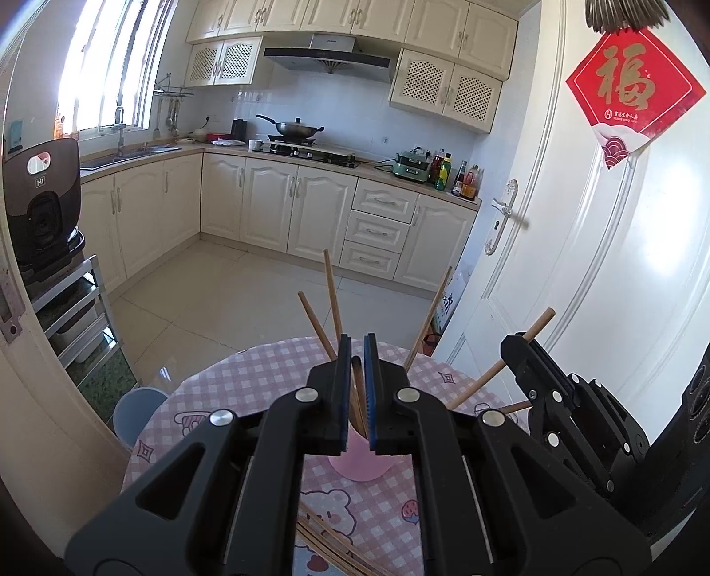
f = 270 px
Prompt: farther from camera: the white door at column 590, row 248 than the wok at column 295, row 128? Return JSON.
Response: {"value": false}

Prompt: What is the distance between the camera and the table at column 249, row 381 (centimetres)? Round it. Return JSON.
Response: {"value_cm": 32}

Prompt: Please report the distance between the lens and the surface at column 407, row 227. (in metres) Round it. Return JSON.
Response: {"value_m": 1.72}

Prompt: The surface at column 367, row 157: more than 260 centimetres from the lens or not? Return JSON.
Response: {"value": false}

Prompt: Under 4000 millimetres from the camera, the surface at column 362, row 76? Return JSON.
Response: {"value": true}

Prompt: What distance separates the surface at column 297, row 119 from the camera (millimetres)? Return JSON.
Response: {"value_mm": 1834}

